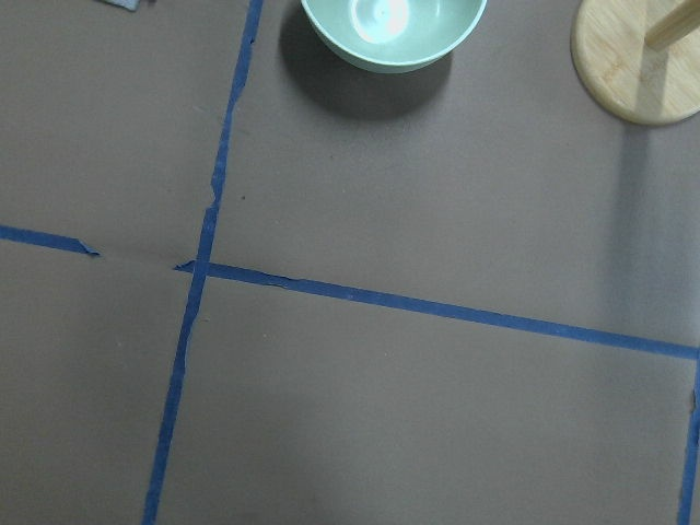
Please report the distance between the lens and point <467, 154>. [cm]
39.7
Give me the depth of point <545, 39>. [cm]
40.8
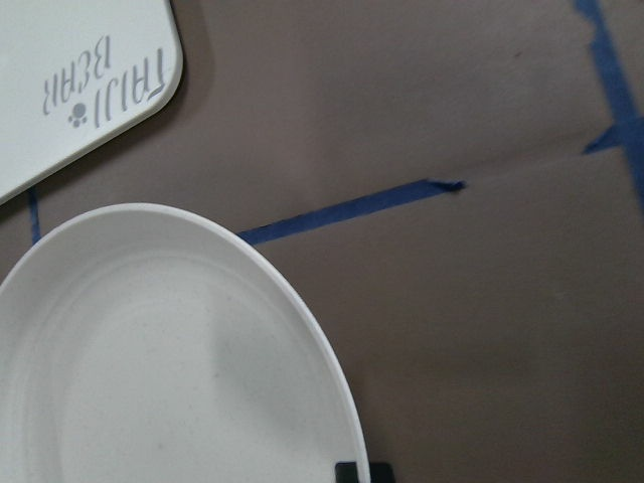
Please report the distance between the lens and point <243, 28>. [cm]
29.5
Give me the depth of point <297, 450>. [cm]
18.1
